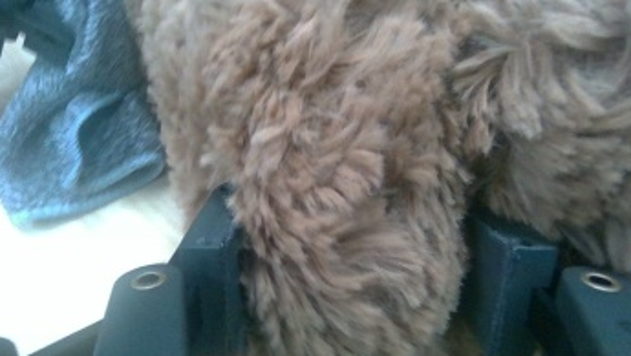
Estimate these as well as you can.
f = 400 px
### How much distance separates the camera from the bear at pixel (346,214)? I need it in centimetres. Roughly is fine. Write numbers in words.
seven centimetres

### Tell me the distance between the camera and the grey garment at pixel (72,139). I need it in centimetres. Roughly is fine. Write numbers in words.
twenty centimetres

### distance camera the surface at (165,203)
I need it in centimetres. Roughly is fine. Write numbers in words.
eighteen centimetres

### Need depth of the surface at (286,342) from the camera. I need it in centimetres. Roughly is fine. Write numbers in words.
eight centimetres

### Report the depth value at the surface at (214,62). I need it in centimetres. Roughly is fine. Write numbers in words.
eight centimetres

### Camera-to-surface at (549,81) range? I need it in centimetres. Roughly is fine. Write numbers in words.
seven centimetres

